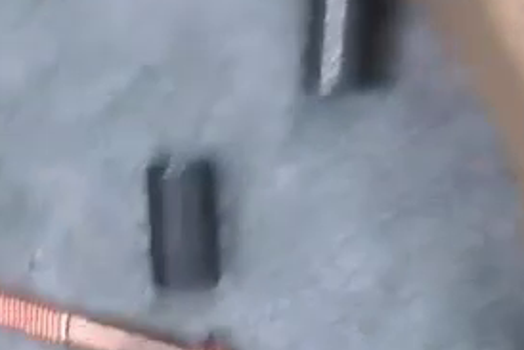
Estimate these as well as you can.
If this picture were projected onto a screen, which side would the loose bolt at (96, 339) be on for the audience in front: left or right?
Left.
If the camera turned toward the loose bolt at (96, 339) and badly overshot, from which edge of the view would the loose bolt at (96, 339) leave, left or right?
Right.
